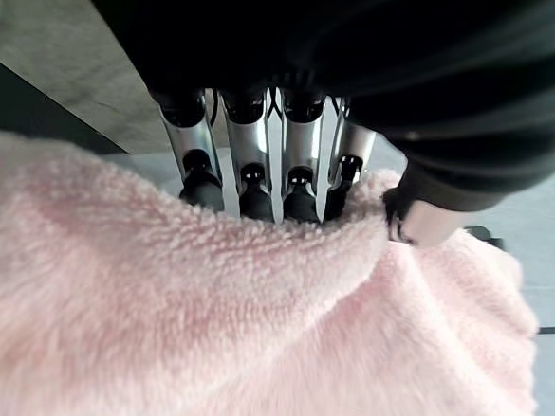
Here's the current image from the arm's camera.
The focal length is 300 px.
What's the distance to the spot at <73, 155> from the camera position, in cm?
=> approximately 9.2 cm
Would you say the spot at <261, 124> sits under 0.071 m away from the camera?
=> no
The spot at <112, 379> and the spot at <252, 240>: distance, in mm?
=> approximately 53 mm
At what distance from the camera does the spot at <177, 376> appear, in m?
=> approximately 0.079 m
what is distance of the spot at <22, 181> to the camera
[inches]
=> approximately 3.5 in
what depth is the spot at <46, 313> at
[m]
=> approximately 0.077 m
